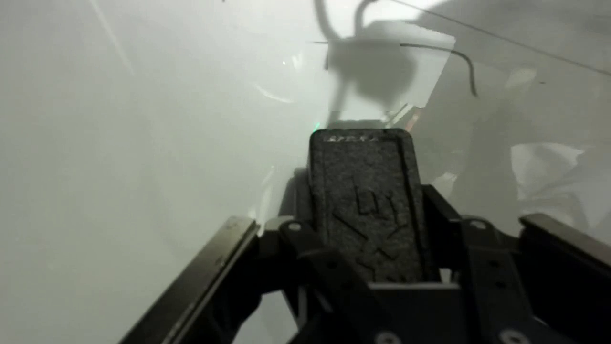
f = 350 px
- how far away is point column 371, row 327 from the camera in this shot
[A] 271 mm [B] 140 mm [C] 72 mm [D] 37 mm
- C
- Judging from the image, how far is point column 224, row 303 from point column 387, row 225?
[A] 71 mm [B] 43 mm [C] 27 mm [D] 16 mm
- A
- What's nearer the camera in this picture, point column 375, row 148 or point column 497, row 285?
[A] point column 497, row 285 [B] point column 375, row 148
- A
